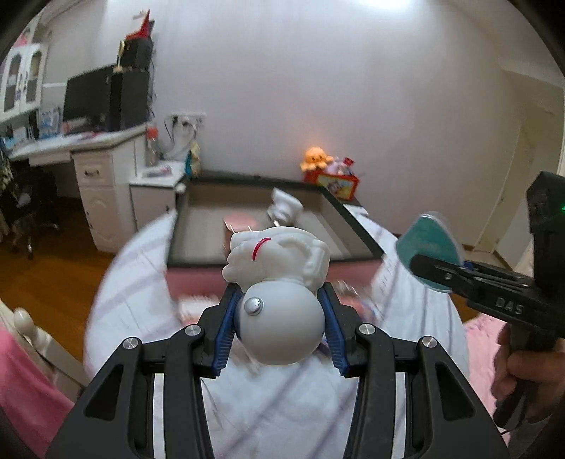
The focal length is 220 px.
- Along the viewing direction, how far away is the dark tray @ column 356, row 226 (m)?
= 0.342
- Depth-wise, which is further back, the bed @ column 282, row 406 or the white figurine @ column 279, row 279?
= bed
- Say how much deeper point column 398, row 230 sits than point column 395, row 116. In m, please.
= 0.591
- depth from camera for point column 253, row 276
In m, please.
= 0.103
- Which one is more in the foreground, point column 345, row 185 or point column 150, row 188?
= point column 150, row 188
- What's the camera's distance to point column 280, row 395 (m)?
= 0.156
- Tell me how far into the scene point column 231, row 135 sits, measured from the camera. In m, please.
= 1.303
